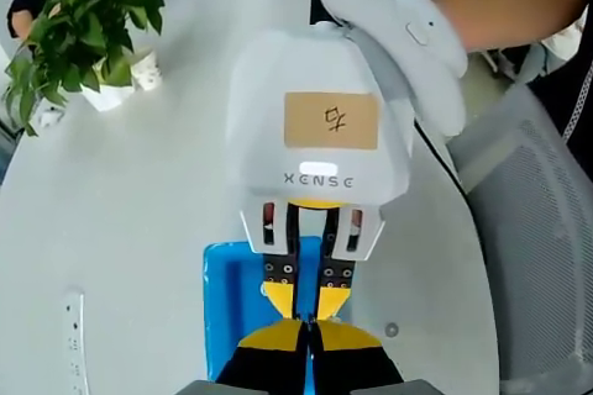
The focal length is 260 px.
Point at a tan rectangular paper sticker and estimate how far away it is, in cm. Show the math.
Pixel: (334, 121)
Edges: (284, 120), (377, 120)
Size in the image = 377 - 284 = 93 px
Actual size ≈ 2.5 cm
Distance = focal length * actual size / size in the image = 260 * 2.5 / 93 = 7.0 cm
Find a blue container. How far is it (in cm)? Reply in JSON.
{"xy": [237, 310], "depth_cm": 26.4}
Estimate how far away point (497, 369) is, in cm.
21.4
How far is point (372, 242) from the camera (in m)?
0.155
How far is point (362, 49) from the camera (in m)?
0.065
